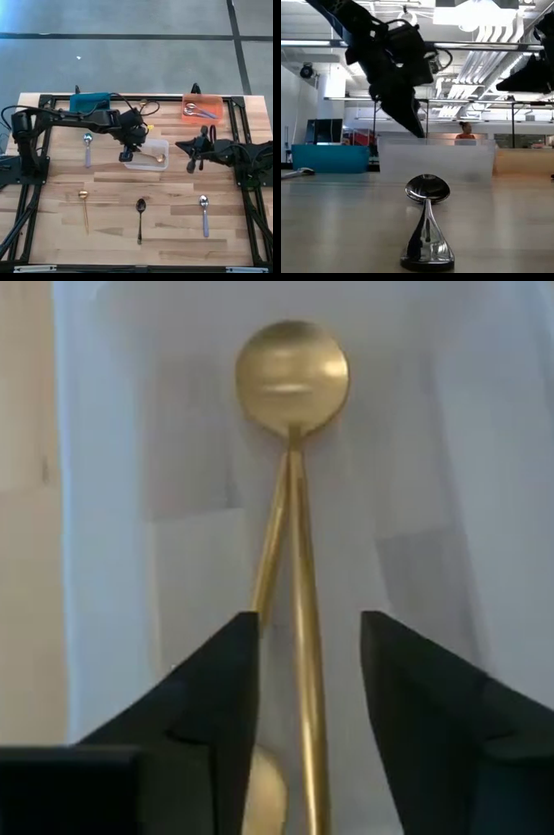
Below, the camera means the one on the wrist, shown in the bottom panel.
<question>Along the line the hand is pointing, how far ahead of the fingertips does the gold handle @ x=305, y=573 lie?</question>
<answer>About 2.8 in.</answer>
